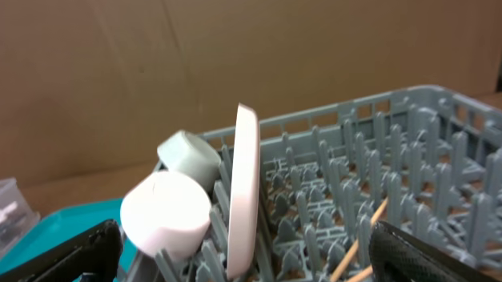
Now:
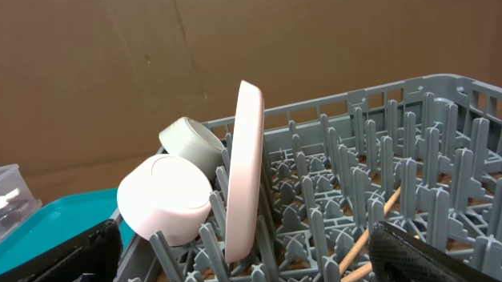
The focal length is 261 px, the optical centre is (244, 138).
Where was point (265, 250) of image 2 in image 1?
[262, 261]
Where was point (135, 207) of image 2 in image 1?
[139, 226]
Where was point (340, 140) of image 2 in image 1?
[331, 151]
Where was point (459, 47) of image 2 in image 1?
[441, 57]
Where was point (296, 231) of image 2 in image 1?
[291, 242]
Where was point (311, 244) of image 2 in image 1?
[305, 255]
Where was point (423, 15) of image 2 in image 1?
[407, 27]
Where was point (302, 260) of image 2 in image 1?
[297, 270]
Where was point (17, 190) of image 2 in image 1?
[14, 203]
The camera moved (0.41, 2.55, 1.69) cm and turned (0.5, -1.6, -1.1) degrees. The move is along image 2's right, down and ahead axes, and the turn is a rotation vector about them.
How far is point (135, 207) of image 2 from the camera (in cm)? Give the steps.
In image 1: (139, 226)
Lens distortion: small
With the camera's turn undone = (139, 226) rotated by (-0.5, 1.6, 1.1) degrees = (145, 226)
Shift in y = 226 − 207 = 19 px
Pixels from centre = 226 − 138 = 88 px
Depth = (focal length × move down − pixels from centre × move ahead) ÷ shift = (261 × 2.55 − 88 × 1.69) ÷ 19 = (665.55 − 148.72) ÷ 19 = 516.83 ÷ 19 = 27.2 cm
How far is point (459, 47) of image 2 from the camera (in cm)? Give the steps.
In image 1: (441, 57)
Lens distortion: small
With the camera's turn undone = (441, 57) rotated by (-0.5, 1.6, 1.1) degrees = (454, 62)
Shift in y = 62 − 47 = 15 px
Pixels from centre = 62 − 138 = -76 px
Depth = (focal length × move down − pixels from centre × move ahead) ÷ shift = (261 × 2.55 − (-76) × 1.69) ÷ 15 = (665.55 − (-128.44)) ÷ 15 = 793.99 ÷ 15 = 52.9 cm
